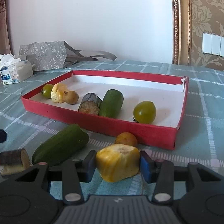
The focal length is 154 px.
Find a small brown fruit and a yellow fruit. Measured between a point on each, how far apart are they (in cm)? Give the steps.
Small brown fruit: at (126, 139), depth ≈ 17.5 cm
Yellow fruit: at (118, 162), depth ≈ 11.9 cm
Difference across the image ≈ 1.4 cm
Depth difference = 17.5 - 11.9 = 5.6 cm
Straight-line distance = sqrt(difference across the image^2 + depth difference^2) = sqrt(1.4^2 + 5.6^2) = 5.8 cm
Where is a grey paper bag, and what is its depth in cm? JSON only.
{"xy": [44, 55], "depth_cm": 57.1}
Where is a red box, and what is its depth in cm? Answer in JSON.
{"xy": [101, 126], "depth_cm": 20.7}
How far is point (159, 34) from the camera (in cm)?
65.8
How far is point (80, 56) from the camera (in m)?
0.646
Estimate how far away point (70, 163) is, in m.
0.091
